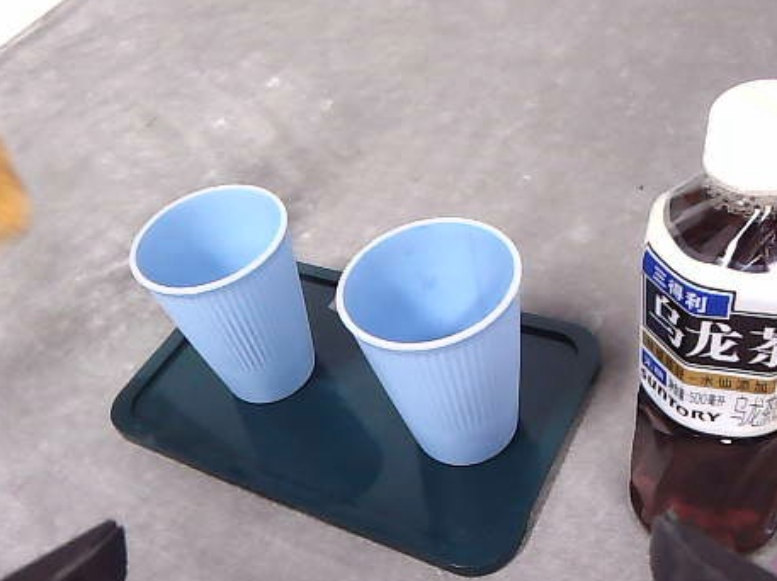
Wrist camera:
Question: wrist view, fingers at the cap at (769, 124), up or down?
Answer: up

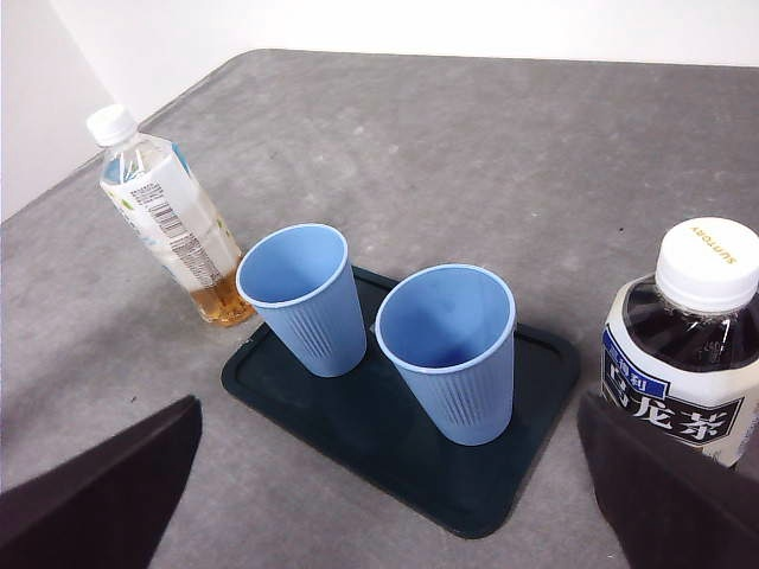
Question: wrist view, fingers at the tray at (359, 417), up or down?
Answer: down

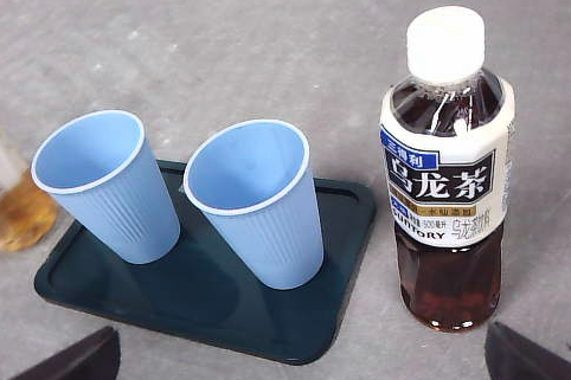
Question: wrist view, fingers at the cap at (447, 34), up or down?
Answer: up

